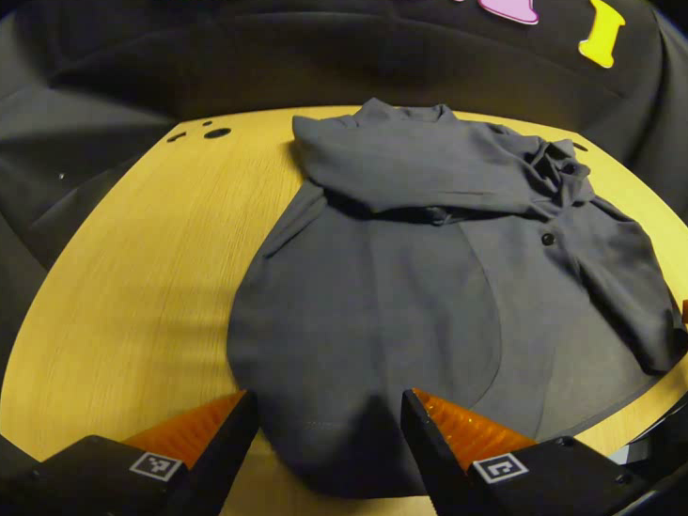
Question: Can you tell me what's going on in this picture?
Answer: A dark grey garment lies partly folded on a light wooden table, with a gripper's two orange-padded fingers reaching in from the bottom.

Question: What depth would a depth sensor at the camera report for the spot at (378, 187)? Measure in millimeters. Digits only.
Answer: 277

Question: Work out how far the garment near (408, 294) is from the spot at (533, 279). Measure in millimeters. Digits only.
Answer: 116

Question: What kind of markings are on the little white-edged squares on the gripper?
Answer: They have blocky black-and-white patterns, like small coded tags.

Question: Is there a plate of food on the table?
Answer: No, there's no food.

